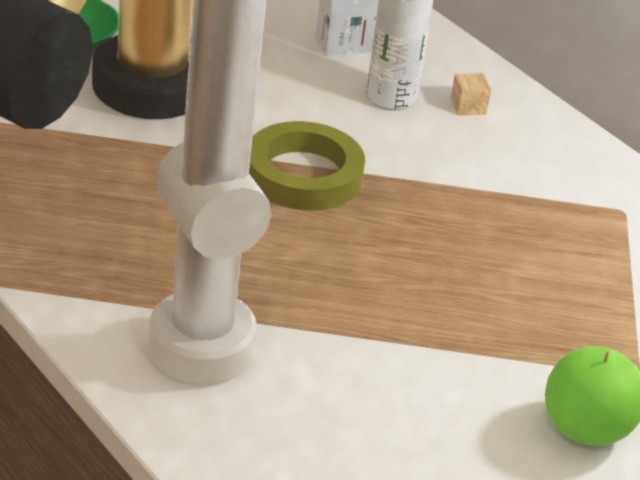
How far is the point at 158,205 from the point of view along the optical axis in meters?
1.483

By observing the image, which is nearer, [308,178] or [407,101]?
[308,178]

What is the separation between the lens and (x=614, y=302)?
1437 mm

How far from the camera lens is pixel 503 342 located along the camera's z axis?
4.525 feet

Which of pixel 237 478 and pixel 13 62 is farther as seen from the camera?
pixel 237 478

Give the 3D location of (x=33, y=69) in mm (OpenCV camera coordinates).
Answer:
(-205, -122, 1158)

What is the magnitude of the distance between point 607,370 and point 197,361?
320 millimetres

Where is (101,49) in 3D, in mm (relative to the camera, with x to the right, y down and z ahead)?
(-218, -190, 1619)

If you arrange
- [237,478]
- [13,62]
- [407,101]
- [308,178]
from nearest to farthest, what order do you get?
[13,62] < [237,478] < [308,178] < [407,101]

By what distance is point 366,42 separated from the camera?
172.5cm

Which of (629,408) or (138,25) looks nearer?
(629,408)

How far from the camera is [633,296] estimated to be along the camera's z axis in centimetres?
144.7

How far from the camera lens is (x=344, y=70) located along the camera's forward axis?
1.701 meters

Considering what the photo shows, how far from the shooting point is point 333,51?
171.9cm

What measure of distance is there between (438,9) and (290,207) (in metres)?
0.648

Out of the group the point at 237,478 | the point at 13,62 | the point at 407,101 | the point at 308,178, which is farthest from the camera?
the point at 407,101

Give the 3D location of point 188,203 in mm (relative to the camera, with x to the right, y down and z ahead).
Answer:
(-97, -27, 1201)

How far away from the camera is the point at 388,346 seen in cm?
136.1

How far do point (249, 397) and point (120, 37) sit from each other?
45.7 cm

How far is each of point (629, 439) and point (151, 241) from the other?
451 mm

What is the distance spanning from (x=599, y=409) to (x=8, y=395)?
122.7 centimetres

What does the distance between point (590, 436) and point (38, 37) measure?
1.695 ft

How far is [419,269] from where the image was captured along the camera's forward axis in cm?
144.7
